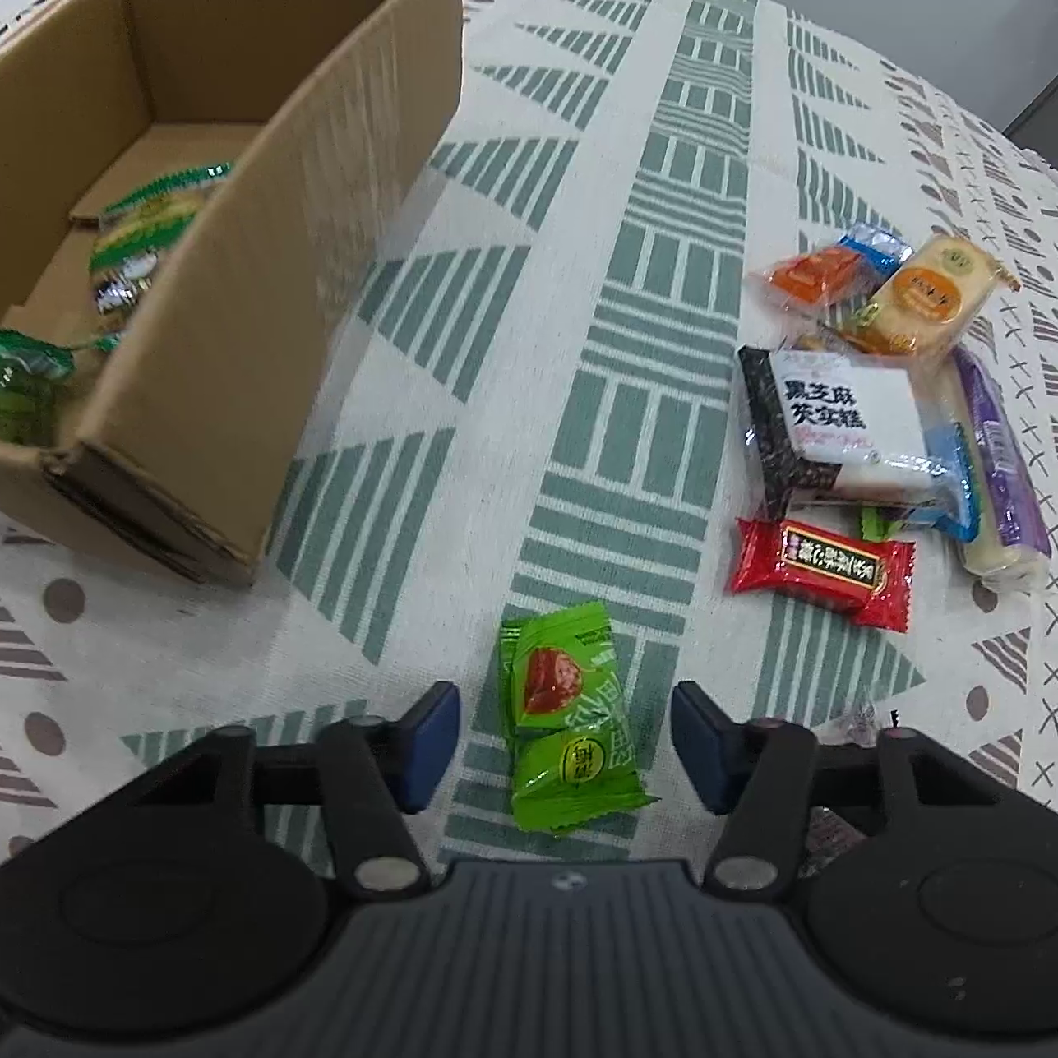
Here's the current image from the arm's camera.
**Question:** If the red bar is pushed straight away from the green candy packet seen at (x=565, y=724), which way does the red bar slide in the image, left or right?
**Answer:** Right.

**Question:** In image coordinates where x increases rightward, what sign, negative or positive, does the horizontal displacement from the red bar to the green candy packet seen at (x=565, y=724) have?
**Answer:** Negative.

